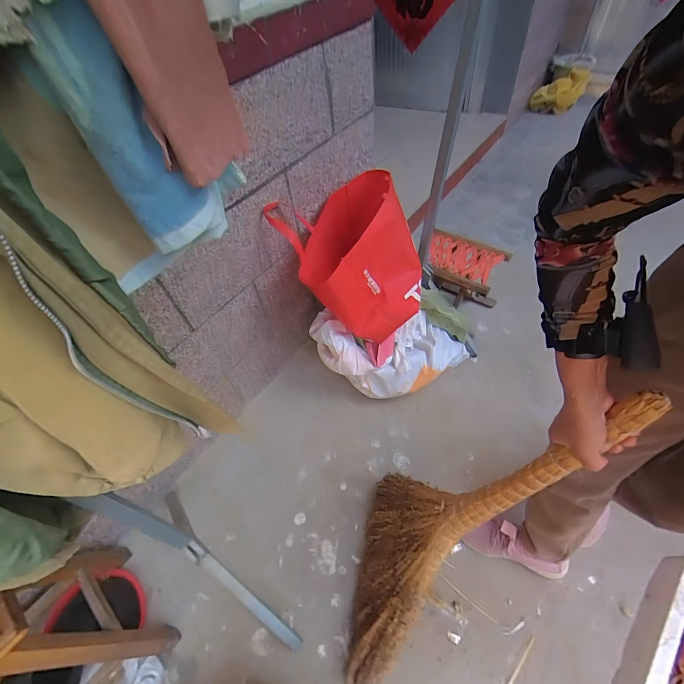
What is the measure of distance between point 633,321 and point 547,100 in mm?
2218

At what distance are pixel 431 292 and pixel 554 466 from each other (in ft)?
2.452

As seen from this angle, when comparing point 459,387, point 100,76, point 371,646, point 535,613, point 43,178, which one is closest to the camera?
point 100,76

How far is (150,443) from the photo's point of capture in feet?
1.077

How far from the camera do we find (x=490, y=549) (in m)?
0.851

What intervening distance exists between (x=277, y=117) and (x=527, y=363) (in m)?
0.993

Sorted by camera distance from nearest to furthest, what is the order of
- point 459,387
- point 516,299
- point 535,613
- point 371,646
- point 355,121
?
point 371,646 → point 535,613 → point 355,121 → point 459,387 → point 516,299

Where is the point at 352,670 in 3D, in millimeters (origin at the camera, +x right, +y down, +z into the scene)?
(21, 677, 738)

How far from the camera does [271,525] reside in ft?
3.107

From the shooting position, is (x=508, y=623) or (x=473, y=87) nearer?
(x=508, y=623)

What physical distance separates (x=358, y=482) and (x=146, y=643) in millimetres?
566

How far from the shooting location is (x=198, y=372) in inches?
36.52

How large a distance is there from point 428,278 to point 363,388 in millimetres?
398

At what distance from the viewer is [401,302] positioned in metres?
0.948

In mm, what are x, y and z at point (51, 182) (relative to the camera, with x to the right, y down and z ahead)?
(-242, -133, 299)

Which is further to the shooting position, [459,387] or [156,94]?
[459,387]

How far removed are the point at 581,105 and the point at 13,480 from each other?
2813 millimetres

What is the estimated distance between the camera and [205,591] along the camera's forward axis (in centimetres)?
85.7

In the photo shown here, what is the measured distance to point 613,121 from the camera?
22.3cm

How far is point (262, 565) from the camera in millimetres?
887

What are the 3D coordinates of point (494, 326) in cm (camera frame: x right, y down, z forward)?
(53.1, -5.4, 125.0)

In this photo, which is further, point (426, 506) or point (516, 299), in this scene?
point (516, 299)

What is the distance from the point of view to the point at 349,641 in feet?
2.608
